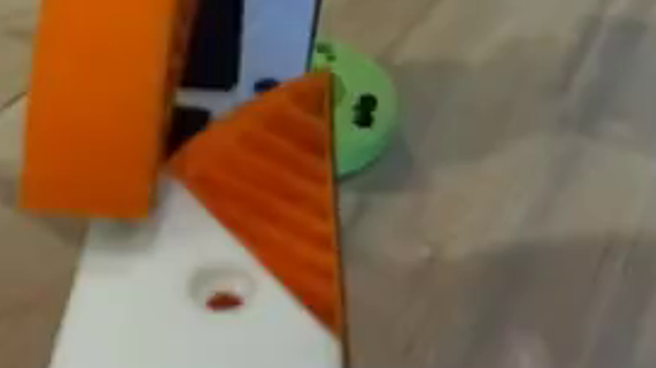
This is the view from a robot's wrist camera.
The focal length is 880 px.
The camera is 29 cm above the table.
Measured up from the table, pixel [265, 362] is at 21 cm.
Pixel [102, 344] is 21 cm above the table.
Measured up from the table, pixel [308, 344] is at 21 cm.
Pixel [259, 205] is 21 cm above the table.
